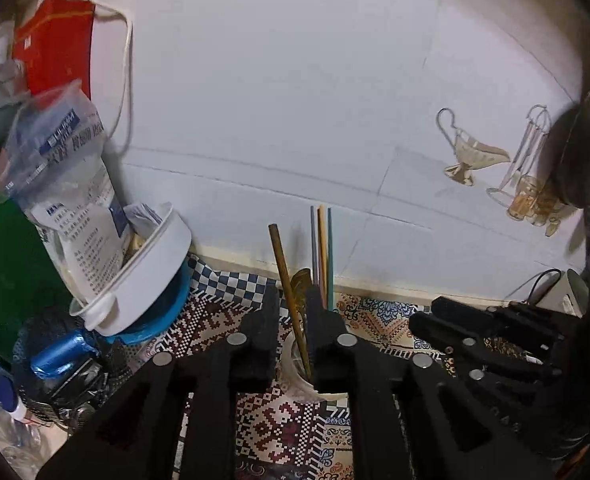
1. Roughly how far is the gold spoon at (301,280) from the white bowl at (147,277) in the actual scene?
Roughly 14.9 centimeters in a straight line.
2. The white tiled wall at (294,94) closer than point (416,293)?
yes
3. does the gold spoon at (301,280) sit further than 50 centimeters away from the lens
no
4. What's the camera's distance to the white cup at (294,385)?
21.5 centimeters or so.
